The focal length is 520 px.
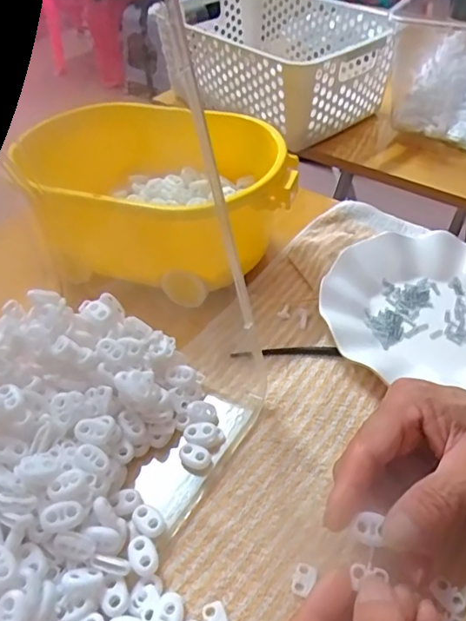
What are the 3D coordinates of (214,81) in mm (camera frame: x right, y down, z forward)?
(-24, -298, 677)

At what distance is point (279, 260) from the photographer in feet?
1.595

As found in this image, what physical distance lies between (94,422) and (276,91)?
17.49 inches

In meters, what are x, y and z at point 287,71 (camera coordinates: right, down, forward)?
(0.059, -0.260, 0.564)

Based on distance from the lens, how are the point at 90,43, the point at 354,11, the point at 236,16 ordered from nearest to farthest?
1. the point at 354,11
2. the point at 236,16
3. the point at 90,43

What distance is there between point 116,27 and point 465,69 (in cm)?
169.4

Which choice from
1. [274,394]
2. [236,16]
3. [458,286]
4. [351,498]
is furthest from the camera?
[236,16]

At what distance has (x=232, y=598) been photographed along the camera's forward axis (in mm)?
281

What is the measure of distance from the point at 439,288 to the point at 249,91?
0.352 metres

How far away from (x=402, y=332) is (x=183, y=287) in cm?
18.1

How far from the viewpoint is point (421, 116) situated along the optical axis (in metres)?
0.642

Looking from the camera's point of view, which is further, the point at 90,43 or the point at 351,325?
the point at 90,43

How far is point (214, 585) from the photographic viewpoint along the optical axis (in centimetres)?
28.7

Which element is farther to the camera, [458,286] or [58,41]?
[58,41]

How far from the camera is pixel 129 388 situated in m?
0.333

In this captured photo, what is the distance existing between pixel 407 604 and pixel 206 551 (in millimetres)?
117

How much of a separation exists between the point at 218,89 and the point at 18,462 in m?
0.544

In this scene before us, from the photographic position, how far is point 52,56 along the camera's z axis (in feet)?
7.079

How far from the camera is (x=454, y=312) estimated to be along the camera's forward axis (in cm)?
42.5

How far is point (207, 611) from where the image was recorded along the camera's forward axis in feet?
0.903

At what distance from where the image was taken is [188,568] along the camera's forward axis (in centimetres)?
29.4

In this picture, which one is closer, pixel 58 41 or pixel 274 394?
pixel 274 394

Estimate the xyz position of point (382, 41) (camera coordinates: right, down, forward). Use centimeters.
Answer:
(17.4, -31.5, 60.6)
